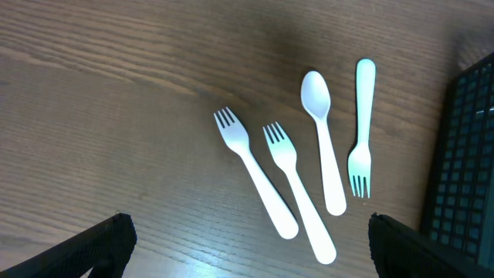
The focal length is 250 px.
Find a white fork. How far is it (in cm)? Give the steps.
Pixel: (359, 158)
Endpoints: (358, 195), (364, 59)
Apparent span = √((364 − 358)² + (195 − 59)²) = 136 px
True span ≈ 15.9 cm
Distance = focal length × true span ÷ apparent span = 250 × 15.9 ÷ 136 = 29.2 cm
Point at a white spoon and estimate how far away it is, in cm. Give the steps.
Pixel: (316, 100)
Endpoints: (309, 72), (341, 214)
Apparent span = √((341 − 309)² + (214 − 72)²) = 146 px
True span ≈ 16.2 cm
Distance = focal length × true span ÷ apparent span = 250 × 16.2 ÷ 146 = 27.7 cm
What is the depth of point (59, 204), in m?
0.269
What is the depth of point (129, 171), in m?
0.276
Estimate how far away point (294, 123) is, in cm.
28.7
